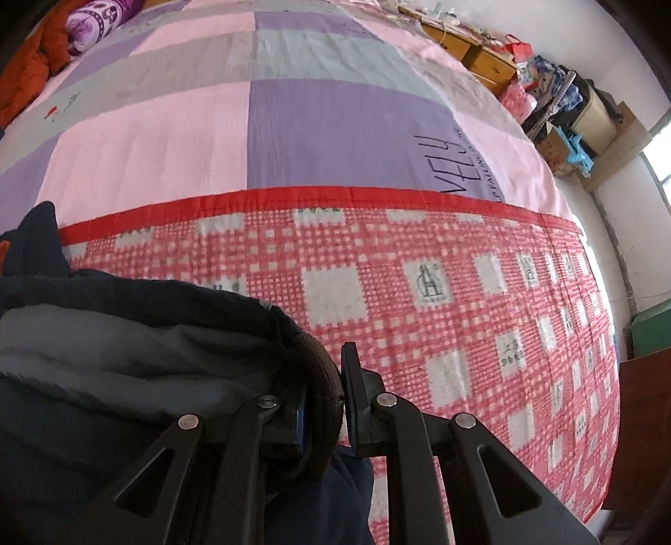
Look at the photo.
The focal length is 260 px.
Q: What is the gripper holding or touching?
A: A dark garment or cloth item
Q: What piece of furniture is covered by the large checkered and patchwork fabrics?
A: Bed
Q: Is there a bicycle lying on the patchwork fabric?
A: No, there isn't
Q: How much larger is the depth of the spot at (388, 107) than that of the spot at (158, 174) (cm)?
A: approx. 10.3 cm
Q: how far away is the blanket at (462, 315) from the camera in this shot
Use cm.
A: approx. 19.3 cm
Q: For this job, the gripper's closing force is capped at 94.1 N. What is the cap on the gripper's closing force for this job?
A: 94.1 N
